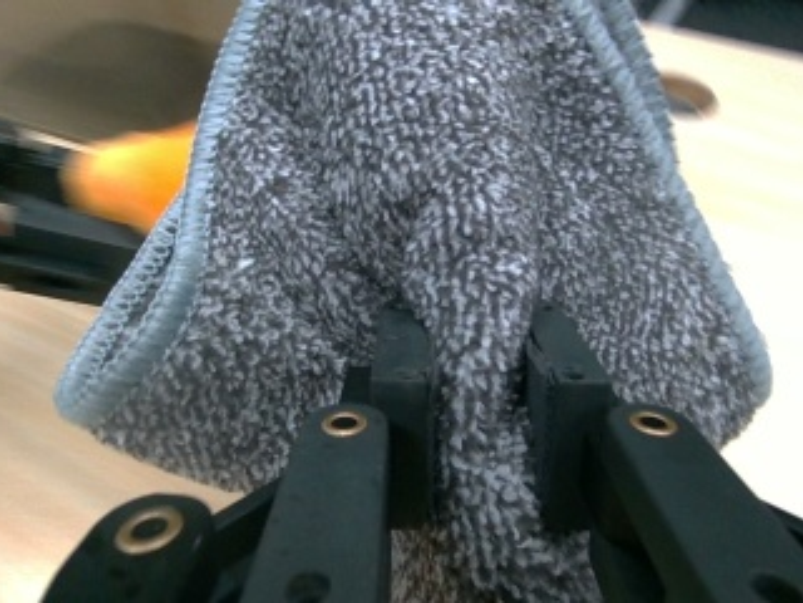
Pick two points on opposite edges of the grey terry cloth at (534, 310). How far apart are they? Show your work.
Actual span ≈ 11.4 cm
Opposite edges: (196, 147), (750, 415)
Apparent span = √((750 - 196)² + (415 - 147)²) = 615 px
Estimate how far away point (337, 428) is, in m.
0.071
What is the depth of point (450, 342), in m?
0.086
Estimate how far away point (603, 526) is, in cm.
7.2
